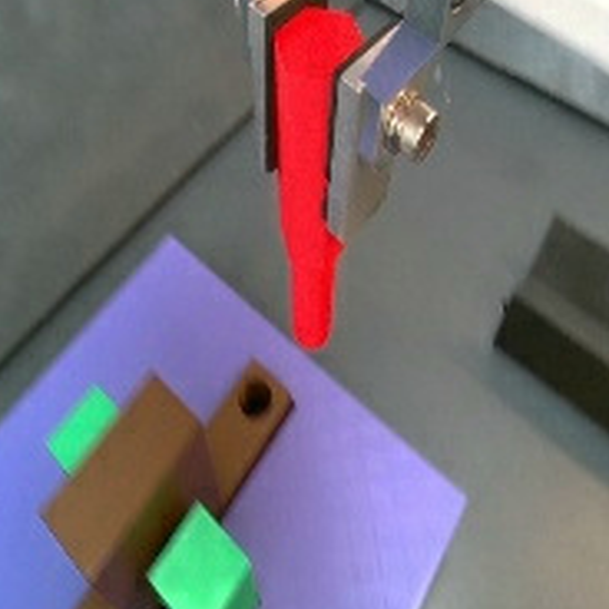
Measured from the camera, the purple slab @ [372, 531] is 0.27 meters away.
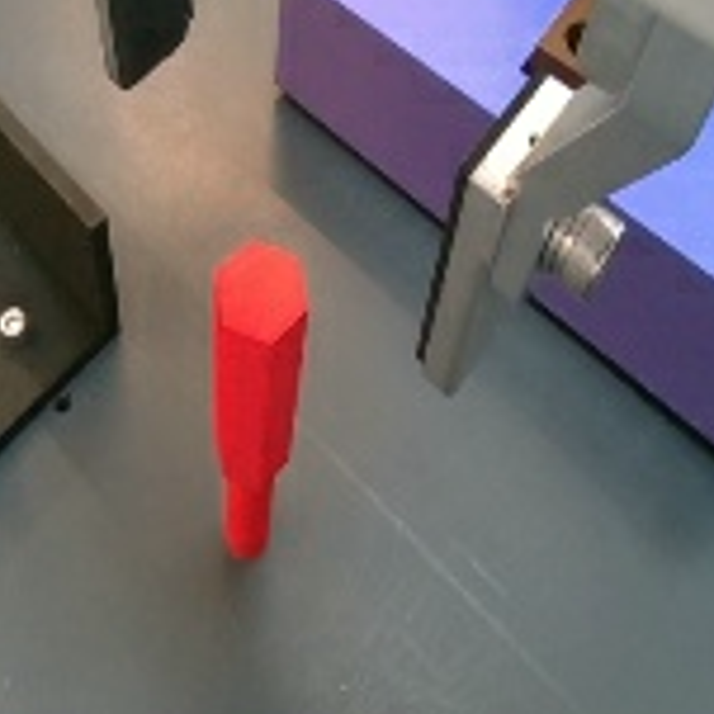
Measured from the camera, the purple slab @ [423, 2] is 0.30 meters away.
